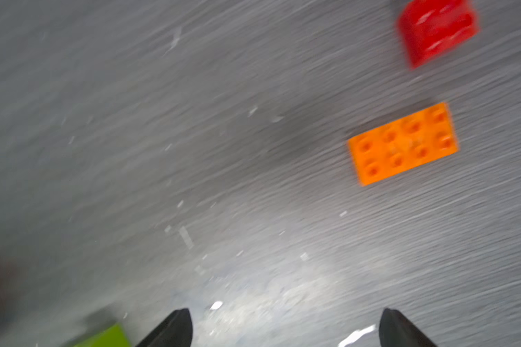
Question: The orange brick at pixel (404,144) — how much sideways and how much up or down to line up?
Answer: That's 2.8 inches right and 1.8 inches up.

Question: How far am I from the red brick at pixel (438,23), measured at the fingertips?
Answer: Something like 6.6 inches.

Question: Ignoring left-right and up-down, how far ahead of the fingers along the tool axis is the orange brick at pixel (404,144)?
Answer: 3.2 inches along the approach axis.

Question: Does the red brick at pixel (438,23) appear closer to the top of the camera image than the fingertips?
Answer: Yes.

